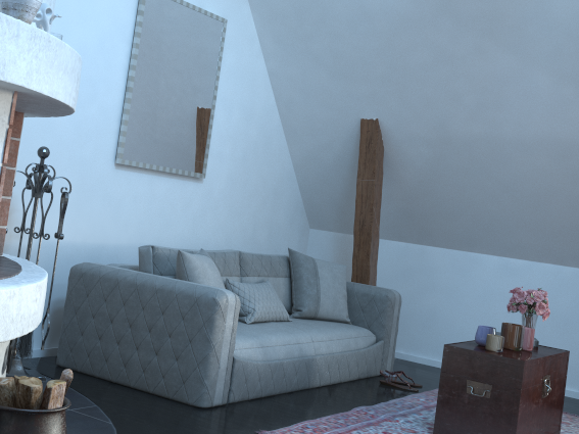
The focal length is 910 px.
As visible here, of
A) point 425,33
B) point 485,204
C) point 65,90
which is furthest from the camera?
point 485,204

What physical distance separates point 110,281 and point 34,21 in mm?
2107

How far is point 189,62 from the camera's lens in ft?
20.6

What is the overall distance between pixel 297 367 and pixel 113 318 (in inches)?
46.5

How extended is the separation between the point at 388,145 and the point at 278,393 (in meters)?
2.48

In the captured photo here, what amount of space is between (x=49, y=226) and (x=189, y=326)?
1.21 m

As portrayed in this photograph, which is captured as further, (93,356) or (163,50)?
(163,50)

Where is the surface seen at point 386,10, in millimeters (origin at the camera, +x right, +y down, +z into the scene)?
(681, -1449, 6332)

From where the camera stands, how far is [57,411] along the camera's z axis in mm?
3045

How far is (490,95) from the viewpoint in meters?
6.37

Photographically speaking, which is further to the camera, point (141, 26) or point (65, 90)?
point (141, 26)

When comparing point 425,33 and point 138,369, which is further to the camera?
point 425,33

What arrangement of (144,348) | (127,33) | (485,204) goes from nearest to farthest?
(144,348)
(127,33)
(485,204)

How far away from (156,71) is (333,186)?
2203 millimetres

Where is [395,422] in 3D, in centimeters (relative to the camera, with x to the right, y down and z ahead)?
(58, 112, 510)

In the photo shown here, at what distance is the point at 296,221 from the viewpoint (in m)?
7.89

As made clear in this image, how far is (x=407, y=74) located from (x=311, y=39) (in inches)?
30.8

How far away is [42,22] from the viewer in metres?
3.28

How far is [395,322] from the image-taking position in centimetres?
669

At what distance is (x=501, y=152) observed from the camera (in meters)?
6.62

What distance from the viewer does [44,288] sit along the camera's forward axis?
3726 mm

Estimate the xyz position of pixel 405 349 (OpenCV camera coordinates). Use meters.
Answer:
(0.95, 1.08, 7.59)

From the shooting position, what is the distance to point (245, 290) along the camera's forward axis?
19.0 ft
